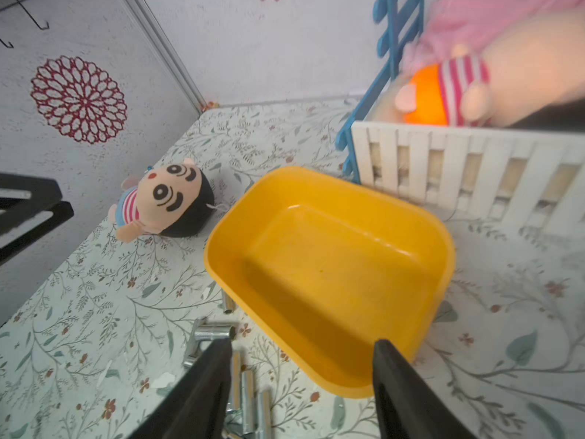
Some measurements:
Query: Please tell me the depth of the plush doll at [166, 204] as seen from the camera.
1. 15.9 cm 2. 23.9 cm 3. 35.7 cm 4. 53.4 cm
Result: 3. 35.7 cm
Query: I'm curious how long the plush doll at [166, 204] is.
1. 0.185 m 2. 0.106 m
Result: 1. 0.185 m
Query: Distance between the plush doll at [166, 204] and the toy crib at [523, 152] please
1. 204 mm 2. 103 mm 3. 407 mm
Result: 3. 407 mm
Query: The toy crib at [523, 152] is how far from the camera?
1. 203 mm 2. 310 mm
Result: 1. 203 mm
